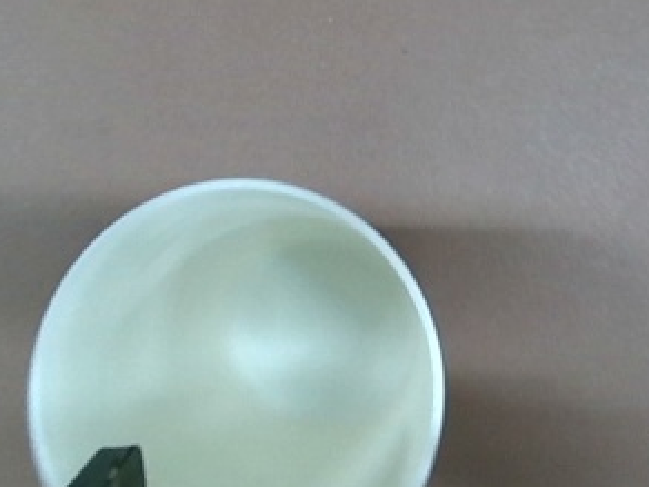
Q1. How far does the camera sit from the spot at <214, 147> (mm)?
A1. 246 millimeters from the camera.

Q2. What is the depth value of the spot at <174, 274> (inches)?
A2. Maybe 8.4 inches.

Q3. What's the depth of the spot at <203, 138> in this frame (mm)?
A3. It's 246 millimeters away.

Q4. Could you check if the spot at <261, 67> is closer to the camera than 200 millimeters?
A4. No

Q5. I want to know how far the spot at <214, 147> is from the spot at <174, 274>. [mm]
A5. Roughly 48 millimeters.

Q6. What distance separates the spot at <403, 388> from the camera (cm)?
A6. It's about 23.2 centimeters away.

